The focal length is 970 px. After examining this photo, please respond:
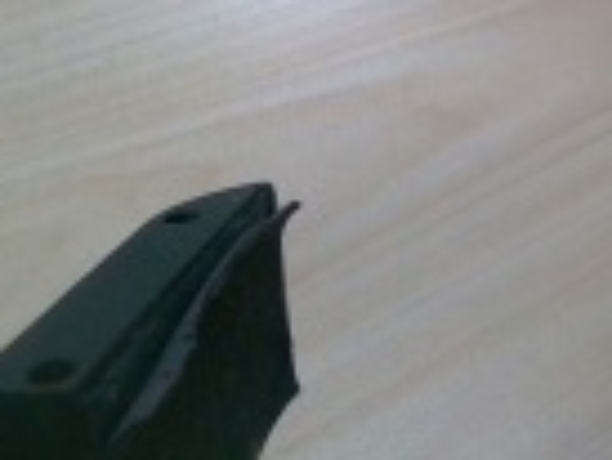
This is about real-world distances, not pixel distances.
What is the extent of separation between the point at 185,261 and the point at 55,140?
0.13 meters

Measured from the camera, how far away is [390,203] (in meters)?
0.20

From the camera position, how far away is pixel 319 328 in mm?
180

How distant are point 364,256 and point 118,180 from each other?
0.05m

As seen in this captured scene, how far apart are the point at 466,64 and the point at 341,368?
8.0cm

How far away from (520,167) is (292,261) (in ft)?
0.17

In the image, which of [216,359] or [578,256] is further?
[578,256]

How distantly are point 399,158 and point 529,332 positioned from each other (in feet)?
0.16

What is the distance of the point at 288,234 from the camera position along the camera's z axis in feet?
0.63

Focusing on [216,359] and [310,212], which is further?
[310,212]

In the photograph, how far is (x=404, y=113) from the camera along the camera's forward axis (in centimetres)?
21.0

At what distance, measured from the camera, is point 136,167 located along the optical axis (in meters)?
0.21

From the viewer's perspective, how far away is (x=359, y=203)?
7.71 inches

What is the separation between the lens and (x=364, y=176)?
7.87 inches

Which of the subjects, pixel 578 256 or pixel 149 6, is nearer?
pixel 578 256

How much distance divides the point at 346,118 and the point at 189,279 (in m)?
0.13

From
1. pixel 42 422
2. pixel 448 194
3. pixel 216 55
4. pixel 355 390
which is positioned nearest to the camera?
pixel 42 422

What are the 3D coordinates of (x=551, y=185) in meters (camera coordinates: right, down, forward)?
(0.050, -0.009, 0.195)

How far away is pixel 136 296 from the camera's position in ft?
0.27

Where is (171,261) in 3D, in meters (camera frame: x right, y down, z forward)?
(-0.011, 0.002, 0.087)

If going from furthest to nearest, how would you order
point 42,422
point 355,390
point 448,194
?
1. point 448,194
2. point 355,390
3. point 42,422

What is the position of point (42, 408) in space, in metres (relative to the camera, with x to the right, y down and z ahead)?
(-0.017, 0.012, 0.071)

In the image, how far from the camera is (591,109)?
206 mm
